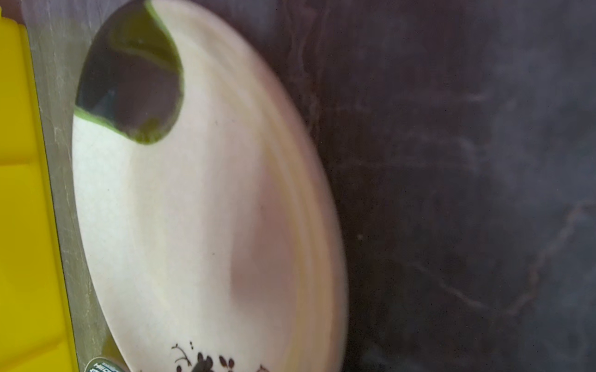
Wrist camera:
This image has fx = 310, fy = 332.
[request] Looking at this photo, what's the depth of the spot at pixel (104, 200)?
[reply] 5.4 in
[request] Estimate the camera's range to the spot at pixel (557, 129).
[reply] 2.4 in
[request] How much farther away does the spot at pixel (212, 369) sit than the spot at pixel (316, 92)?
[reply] 1.2 in
